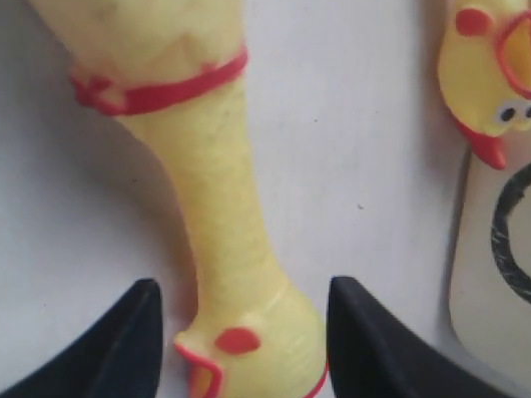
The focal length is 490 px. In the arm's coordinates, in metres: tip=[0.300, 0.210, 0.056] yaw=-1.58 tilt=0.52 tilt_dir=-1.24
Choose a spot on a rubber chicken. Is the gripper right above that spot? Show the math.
Rubber chicken: at (493, 69)
Going straight down, the gripper lands at: (146, 231)
Error right in the picture ≈ 0.140 m
Error up in the picture ≈ 0.064 m
Picture right, in the arm's axes = (cos(yaw), sin(yaw)) = (cos(-1.58), sin(-1.58)) = (-0.009, -1.000)
Picture up, in the arm's axes = (-sin(yaw), cos(yaw)) = (1.000, -0.009)
Move = error right × picture right + error up × picture up = 0.140 × (-0.009, -1.000) + 0.064 × (1.000, -0.009) = (0.063, -0.141) m
Goal = tip + move = (0.300, 0.210) + (0.063, -0.141) = (0.363, 0.069) m
Length of the move = √(0.063² + (-0.141)²) = 0.154 m
Lined up (within 0.02 m)? 0.154 ≥ 0.02, so no
